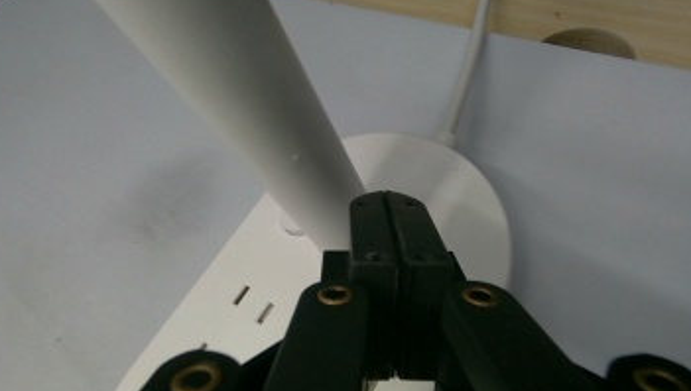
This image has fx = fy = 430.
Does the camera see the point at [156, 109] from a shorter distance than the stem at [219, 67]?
No
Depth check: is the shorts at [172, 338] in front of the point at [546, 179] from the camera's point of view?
Not in view
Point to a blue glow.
Not in frame
